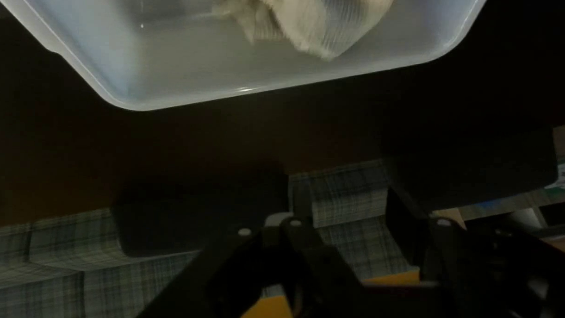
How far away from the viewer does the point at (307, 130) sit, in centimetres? 66.2 cm
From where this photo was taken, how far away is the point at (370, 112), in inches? 25.0 in
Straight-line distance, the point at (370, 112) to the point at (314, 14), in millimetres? 372 mm
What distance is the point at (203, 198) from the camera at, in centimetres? 90.6 cm
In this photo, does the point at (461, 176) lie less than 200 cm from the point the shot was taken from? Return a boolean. True
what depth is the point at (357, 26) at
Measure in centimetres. 30.5 cm
